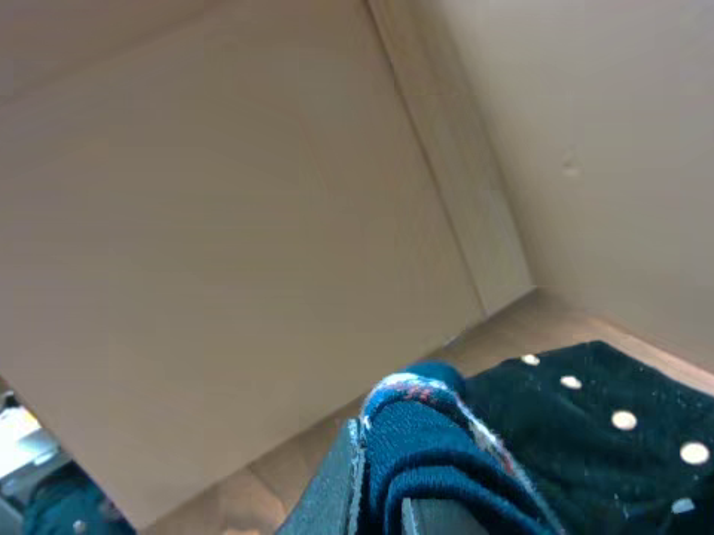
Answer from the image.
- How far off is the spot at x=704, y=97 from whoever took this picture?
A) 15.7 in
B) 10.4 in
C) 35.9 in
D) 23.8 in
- A
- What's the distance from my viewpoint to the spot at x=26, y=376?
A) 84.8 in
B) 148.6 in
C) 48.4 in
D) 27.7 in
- D
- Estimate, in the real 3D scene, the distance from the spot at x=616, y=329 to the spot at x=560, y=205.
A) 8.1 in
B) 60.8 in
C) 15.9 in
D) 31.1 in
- A
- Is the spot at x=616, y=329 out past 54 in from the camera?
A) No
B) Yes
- A
